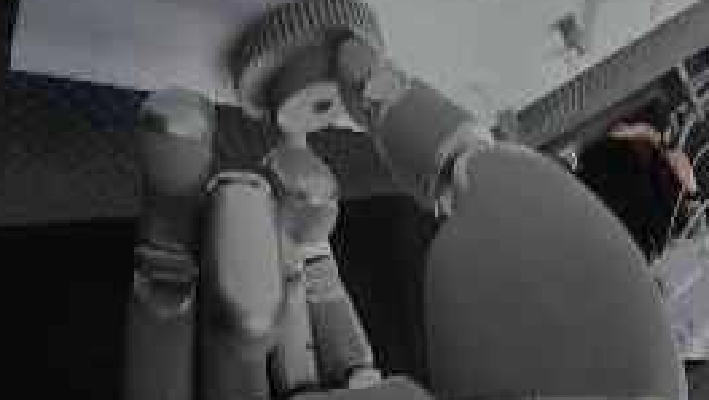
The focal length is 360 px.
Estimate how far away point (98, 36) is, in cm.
8.7
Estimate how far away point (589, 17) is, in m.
0.21
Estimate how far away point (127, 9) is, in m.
0.09
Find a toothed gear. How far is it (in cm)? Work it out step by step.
Position in the image: (277, 38)
Endpoints: (234, 80), (368, 5)
Size in the image = sqrt((368 - 234)^2 + (80 - 5)^2) = 154 px
Actual size ≈ 5.2 cm
Depth = focal length * actual size / size in the image = 360 * 5.2 / 154 = 12.2 cm
